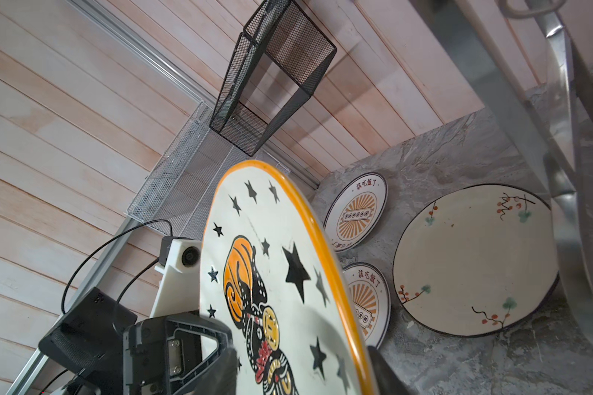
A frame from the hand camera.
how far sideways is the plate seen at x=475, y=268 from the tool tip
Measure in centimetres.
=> Right 22.4 centimetres
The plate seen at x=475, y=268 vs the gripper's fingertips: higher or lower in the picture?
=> Higher
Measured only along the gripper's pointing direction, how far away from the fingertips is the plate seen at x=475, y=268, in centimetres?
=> Roughly 18.6 centimetres
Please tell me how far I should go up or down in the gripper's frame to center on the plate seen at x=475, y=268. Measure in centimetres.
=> Down 10.3 centimetres
